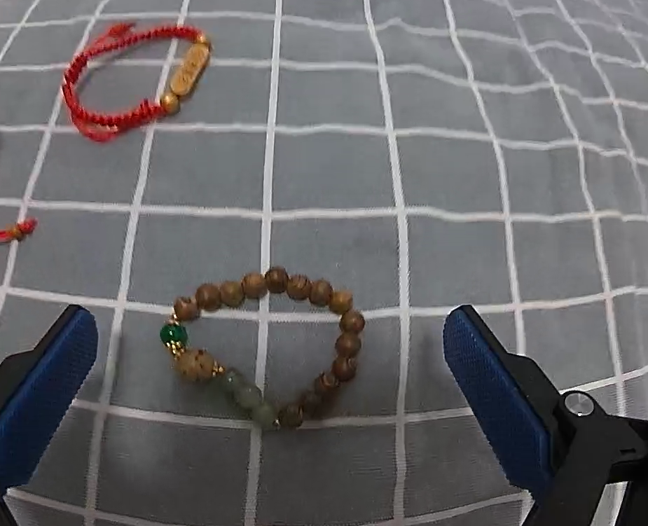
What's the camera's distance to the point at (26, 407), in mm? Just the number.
68
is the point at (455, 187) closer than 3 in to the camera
nope
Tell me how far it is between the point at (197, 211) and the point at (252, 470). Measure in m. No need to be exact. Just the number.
0.09
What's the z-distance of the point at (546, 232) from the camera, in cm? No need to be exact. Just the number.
17
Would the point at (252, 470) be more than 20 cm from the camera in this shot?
nope
